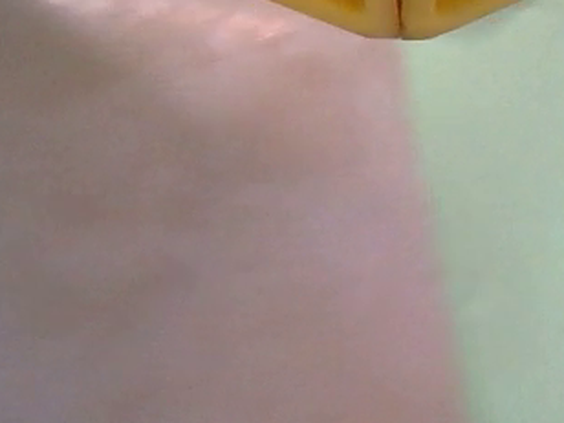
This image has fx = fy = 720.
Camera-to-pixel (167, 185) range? around 4.0 in
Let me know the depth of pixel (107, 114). around 4.0 in
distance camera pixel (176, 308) around 3.8 in
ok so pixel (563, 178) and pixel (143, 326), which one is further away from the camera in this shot pixel (563, 178)
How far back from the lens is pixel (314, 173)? around 4.5 in
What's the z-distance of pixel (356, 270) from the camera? around 4.4 in
